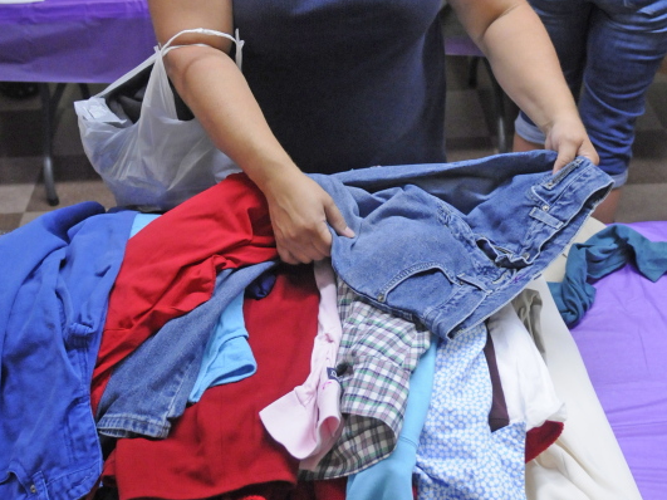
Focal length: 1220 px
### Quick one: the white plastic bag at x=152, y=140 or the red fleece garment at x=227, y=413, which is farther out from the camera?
Probably the white plastic bag.

